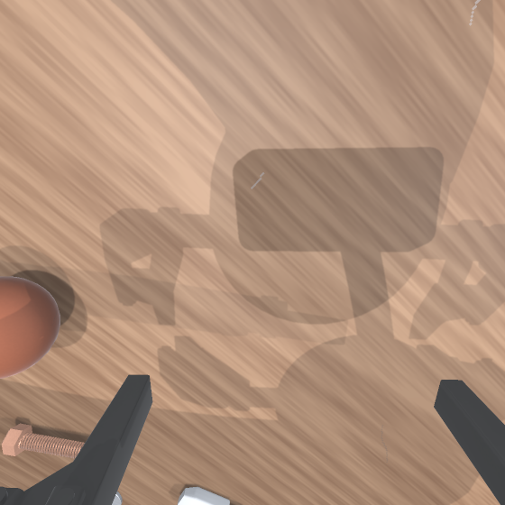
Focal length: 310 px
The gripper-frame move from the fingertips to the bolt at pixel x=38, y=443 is 128 millimeters left, 66 millimeters down and 32 millimeters forward.
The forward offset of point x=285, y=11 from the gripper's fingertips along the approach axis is 31 millimeters.
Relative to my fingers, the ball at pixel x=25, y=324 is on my left.
